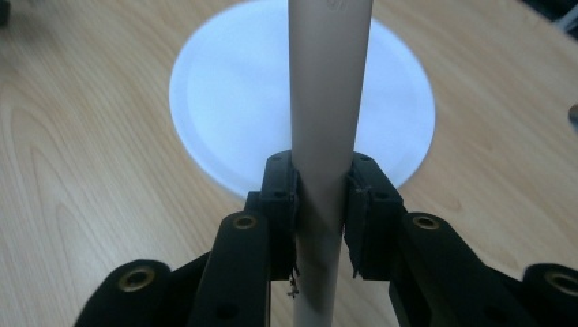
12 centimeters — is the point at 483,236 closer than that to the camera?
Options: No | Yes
No
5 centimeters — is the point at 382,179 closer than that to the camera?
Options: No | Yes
No
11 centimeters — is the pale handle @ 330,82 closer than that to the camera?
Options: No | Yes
Yes
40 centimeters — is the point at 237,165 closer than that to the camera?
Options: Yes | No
Yes
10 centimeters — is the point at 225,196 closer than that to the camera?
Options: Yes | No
No
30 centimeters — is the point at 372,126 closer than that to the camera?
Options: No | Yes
Yes
